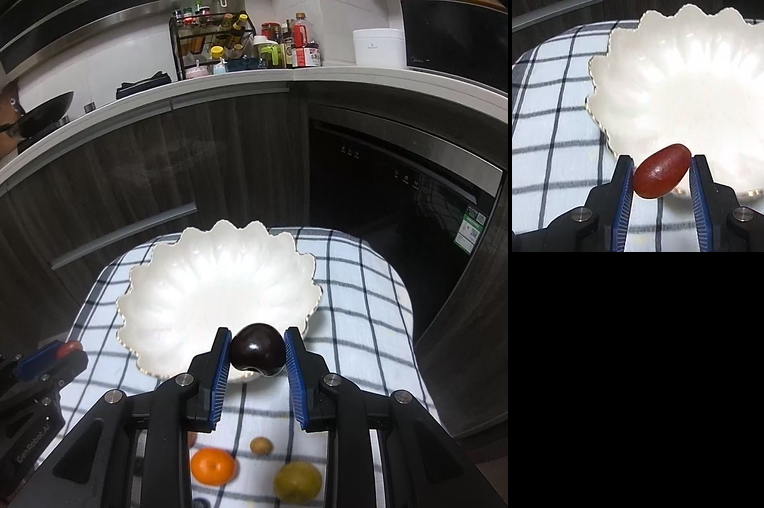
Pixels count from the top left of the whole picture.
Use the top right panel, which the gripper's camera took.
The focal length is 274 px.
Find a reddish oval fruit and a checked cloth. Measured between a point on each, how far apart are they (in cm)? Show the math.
Reddish oval fruit: pixel (661, 171), depth ≈ 11.1 cm
Checked cloth: pixel (549, 147), depth ≈ 30.4 cm
Gap across the image ≈ 13.8 cm
Depth gap = 30.4 - 11.1 = 19.3 cm
Straight-line distance = sqrt(gap across the image^2 + depth gap^2) = sqrt(13.8^2 + 19.3^2) = 23.7 cm
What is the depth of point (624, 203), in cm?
8.8
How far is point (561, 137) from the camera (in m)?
0.314
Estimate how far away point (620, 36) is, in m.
0.351
